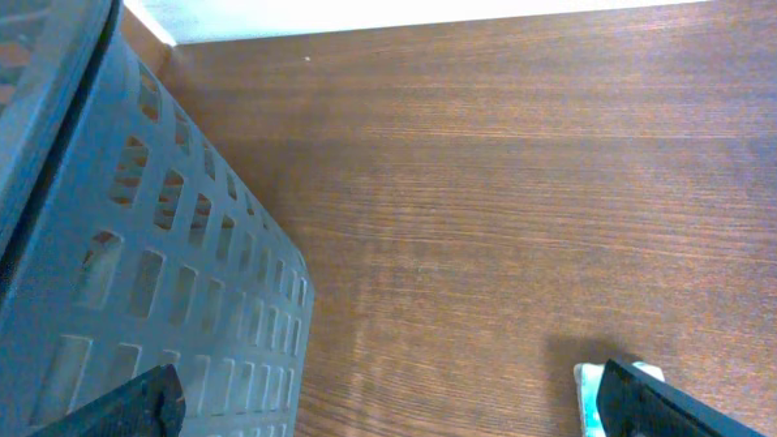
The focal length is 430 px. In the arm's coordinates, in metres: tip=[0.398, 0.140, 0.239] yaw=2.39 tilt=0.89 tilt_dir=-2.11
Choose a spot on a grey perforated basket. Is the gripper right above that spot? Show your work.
Grey perforated basket: pixel (153, 275)
Spot straight below the gripper: (478, 407)
Gap right in the image ≈ -0.105 m
Gap up in the image ≈ 0.043 m
Image right, in the arm's axes = (cos(yaw), sin(yaw)) = (cos(2.39), sin(2.39)) = (-0.731, 0.683)
Image up, in the arm's axes = (-sin(yaw), cos(yaw)) = (-0.683, -0.731)
Move = gap right · image right + gap up · image up = -0.105 · (-0.731, 0.683) + 0.043 · (-0.683, -0.731) = (0.047, -0.103) m
Target = tip + move = (0.398, 0.140) + (0.047, -0.103) = (0.445, 0.037) m
Length of the move = √(0.047² + (-0.103)²) = 0.113 m
Lined up (within 0.02 m)? 0.113 ≥ 0.02, so no
